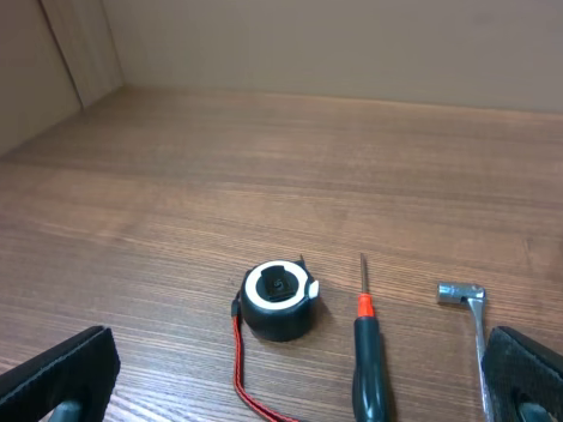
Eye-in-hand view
[request] distance camera the screwdriver
Give it in cm.
[reply] From the viewpoint of this photo, the screwdriver is 23 centimeters away.
[request] how far forward must the claw go to be level with the round black tape reel
Give it in cm.
[reply] Along the tool axis, the round black tape reel sits beyond the tool tip by 15 centimeters.
[request] Tell me whether the round black tape reel is left or right of the end effector.
[reply] Relative to the end effector, the round black tape reel falls on the left.
[request] If you want to line up with the screwdriver, is it a left or a right move?
[reply] Measured against the claw, the screwdriver lies right.
